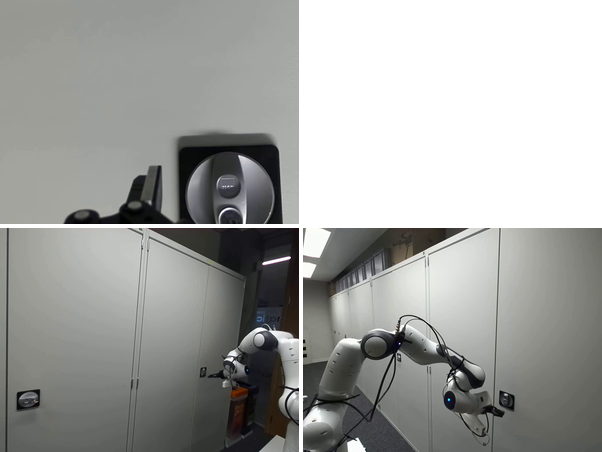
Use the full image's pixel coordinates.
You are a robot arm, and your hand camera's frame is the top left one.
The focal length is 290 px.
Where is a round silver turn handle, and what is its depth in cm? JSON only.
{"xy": [230, 195], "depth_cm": 23.6}
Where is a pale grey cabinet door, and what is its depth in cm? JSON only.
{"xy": [84, 94], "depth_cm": 27.9}
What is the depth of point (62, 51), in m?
0.286
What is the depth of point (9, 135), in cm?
28.4
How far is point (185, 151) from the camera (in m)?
0.257
